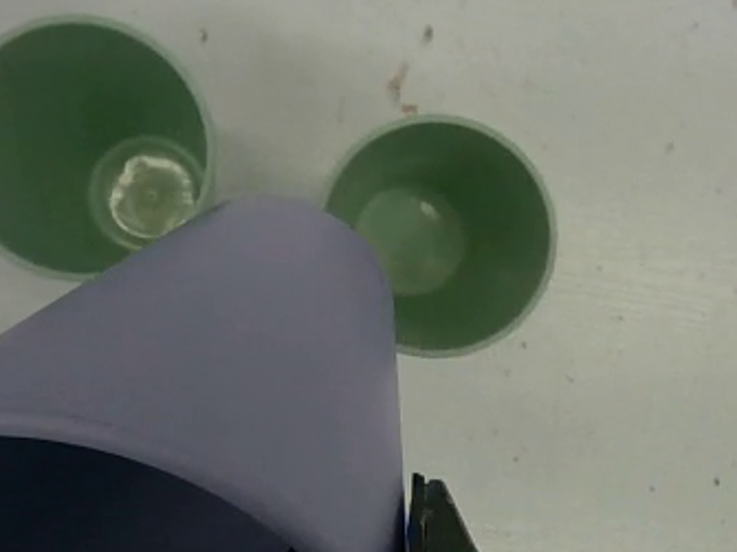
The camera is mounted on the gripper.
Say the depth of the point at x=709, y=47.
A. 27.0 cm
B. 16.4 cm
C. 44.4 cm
C

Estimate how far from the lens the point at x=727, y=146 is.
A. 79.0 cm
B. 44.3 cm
B

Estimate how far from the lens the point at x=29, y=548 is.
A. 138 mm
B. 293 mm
A

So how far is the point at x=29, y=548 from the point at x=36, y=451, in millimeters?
16 mm

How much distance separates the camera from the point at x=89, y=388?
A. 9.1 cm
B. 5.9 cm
A

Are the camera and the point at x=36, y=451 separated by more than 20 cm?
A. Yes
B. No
B

